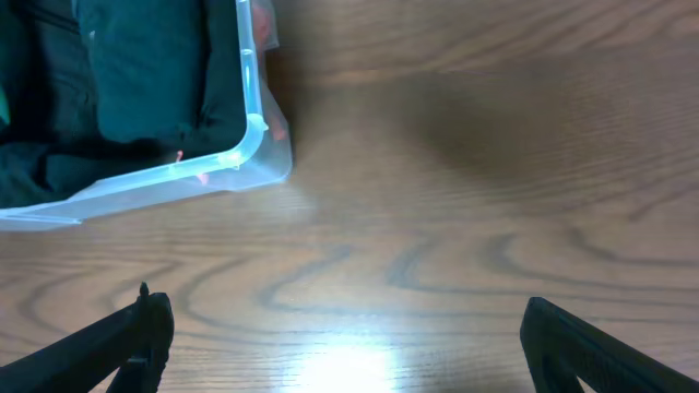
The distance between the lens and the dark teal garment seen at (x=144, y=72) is 26.8 cm.
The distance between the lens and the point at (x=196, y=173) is 26.1 cm.
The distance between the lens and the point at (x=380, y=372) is 33.6 cm.
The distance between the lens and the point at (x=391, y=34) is 40.1 cm.
